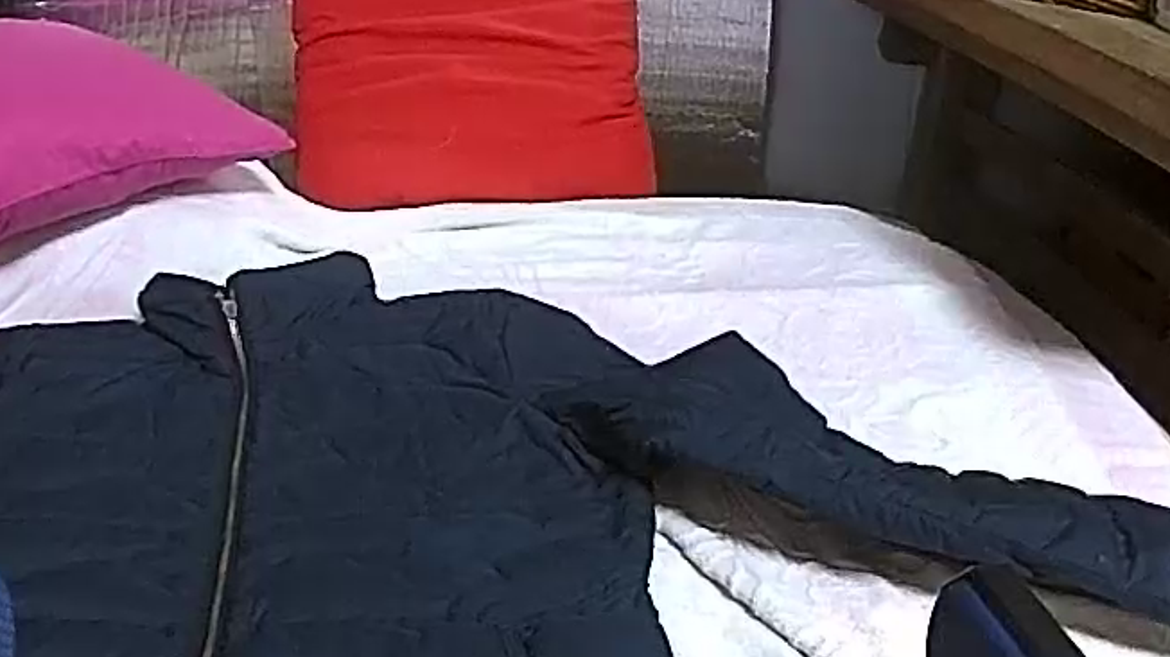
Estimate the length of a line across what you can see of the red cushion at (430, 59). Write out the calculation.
True size ≈ 37.7 cm
Endpoints: (296, 67), (635, 49)
Size in pixels = sqrt((635 - 296)^2 + (67 - 49)^2) = 339 px
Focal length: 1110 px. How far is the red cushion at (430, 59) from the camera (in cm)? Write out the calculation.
Distance from the camera = focal length * true size / size in pixels = 1110 * 37.7 / 339 = 123.4 cm
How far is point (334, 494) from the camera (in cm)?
61.6
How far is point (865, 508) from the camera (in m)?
0.531
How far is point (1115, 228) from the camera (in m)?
1.020
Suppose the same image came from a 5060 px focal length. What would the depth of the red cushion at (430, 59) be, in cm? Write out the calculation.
Distance from the camera = focal length * true size / size in pixels = 5060 * 37.7 / 339 = 562.7 cm
